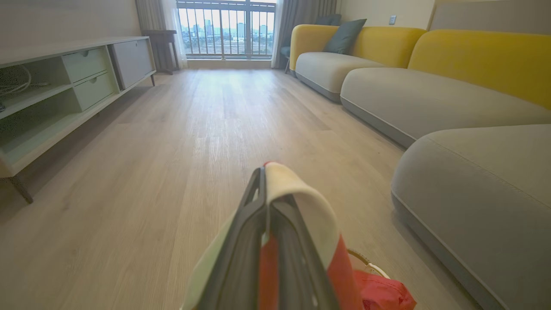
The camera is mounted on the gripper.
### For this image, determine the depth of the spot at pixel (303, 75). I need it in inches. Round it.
I'd estimate 103 inches.

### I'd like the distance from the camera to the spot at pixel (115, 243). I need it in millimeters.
Roughly 669 millimeters.

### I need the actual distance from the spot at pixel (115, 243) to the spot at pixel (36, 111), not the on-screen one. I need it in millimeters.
About 991 millimeters apart.

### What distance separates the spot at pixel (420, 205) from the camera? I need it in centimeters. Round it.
Close to 61 centimeters.

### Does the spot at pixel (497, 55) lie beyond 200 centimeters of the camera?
No.

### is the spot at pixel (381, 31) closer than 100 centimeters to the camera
No.

